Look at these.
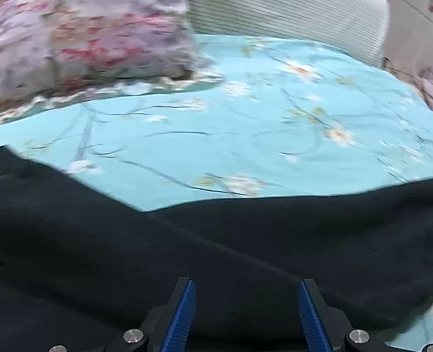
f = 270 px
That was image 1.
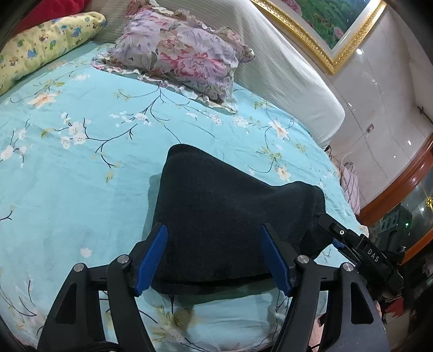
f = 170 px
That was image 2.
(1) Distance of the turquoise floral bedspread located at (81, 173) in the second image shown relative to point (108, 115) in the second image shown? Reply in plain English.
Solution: Best guess: 12.7 centimeters.
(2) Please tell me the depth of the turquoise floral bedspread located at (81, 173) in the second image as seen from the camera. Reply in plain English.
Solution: Around 15.8 centimeters.
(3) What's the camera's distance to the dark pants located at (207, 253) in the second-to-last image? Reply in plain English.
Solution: 17.0 centimeters, roughly.
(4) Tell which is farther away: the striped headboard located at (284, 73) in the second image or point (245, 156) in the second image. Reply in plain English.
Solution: My answer is the striped headboard located at (284, 73) in the second image.
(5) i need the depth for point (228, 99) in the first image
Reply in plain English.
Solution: About 42.2 centimeters.
